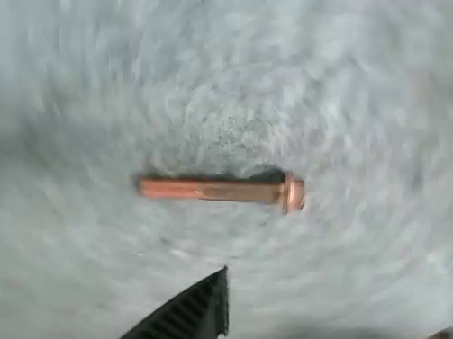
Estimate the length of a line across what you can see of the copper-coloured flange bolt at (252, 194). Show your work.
Actual span ≈ 6.7 cm
Opposite edges: (161, 198), (304, 192)
Span in the image = √((304 − 161)² + (198 − 192)²) = 143 px
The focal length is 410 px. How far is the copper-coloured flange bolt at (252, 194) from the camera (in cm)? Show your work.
Distance from the camera = focal length × actual span ÷ span in the image = 410 × 6.7 ÷ 143 = 19.2 cm
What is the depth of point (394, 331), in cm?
24.3
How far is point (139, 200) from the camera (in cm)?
19.1
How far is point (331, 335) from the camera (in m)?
0.24
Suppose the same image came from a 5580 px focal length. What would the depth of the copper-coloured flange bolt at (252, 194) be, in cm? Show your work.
Distance from the camera = focal length × actual span ÷ span in the image = 5580 × 6.7 ÷ 143 = 261.4 cm
